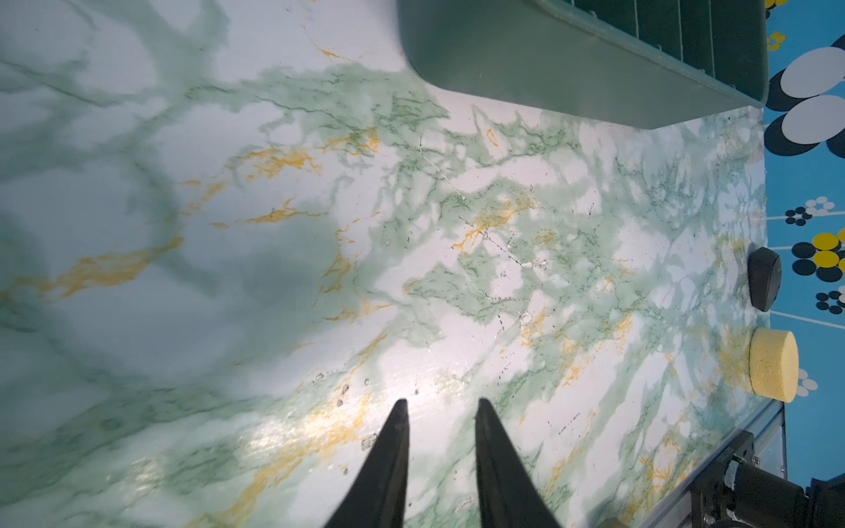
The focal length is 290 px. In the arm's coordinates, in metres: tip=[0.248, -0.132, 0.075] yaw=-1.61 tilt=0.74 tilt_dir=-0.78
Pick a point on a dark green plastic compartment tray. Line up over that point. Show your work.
Dark green plastic compartment tray: at (638, 63)
Where the gripper would land: (367, 358)
Offset right in the picture ≈ 0.114 m
Offset up in the picture ≈ 0.141 m
Picture right, in the arm's axes = (cos(yaw), sin(yaw)) = (cos(-1.61), sin(-1.61)) = (-0.039, -0.999)
Picture up, in the arm's axes = (-sin(yaw), cos(yaw)) = (0.999, -0.039)
Move = offset right × picture right + offset up × picture up = 0.114 × (-0.039, -0.999) + 0.141 × (0.999, -0.039) = (0.136, -0.119) m
New position = tip + move = (0.248, -0.132) + (0.136, -0.119) = (0.384, -0.251) m
Distance to move = √(0.136² + (-0.119)²) = 0.181 m
Lined up before moving (within 0.02 m)? 0.181 ≥ 0.02, so no
